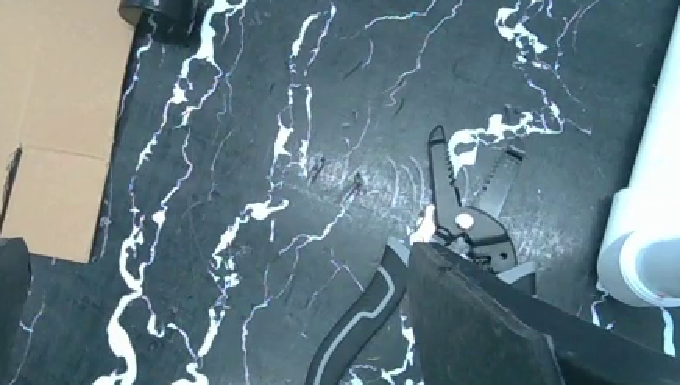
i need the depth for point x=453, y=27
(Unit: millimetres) The depth is 364 mm.
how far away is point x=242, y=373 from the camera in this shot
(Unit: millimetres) 348 mm or so.
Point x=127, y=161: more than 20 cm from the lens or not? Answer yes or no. yes
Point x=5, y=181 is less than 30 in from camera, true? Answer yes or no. yes
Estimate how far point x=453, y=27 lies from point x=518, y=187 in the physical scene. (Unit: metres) Estimated: 0.091 m.
